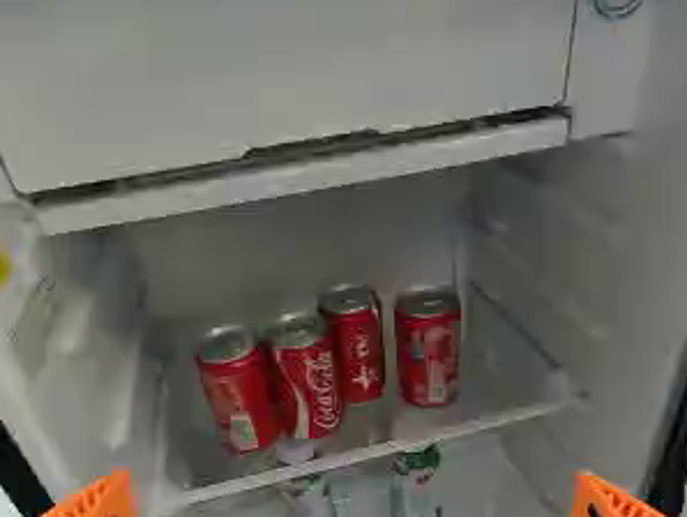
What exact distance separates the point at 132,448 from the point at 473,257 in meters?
0.449

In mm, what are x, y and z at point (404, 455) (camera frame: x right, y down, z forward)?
(60, 195, 519)

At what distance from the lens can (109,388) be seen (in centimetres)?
40.5

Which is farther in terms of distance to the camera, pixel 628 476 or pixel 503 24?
pixel 628 476

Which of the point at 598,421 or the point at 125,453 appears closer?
the point at 125,453

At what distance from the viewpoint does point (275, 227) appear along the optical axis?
25.28 inches

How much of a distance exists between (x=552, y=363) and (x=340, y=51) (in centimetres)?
36.3

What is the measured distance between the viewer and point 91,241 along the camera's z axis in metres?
0.453

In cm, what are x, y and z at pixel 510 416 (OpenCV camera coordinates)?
(15.1, 14.3, 47.7)

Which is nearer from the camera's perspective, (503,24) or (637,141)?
(503,24)

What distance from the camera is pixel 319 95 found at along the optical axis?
33.4 cm

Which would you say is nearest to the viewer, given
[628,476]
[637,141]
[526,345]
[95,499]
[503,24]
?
[95,499]

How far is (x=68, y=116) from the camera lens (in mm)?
305

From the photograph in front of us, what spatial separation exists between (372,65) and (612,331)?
0.279 metres

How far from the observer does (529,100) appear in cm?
36.8

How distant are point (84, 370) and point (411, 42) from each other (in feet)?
0.952

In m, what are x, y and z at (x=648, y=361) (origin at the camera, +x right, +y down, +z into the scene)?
(0.229, 0.077, 0.401)

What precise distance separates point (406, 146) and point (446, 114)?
0.030m

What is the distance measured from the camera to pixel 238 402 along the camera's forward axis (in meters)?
0.451

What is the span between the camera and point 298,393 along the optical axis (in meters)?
0.460

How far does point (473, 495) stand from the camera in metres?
0.592

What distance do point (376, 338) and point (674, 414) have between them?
0.244 metres

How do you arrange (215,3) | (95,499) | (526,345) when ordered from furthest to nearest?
1. (526,345)
2. (215,3)
3. (95,499)
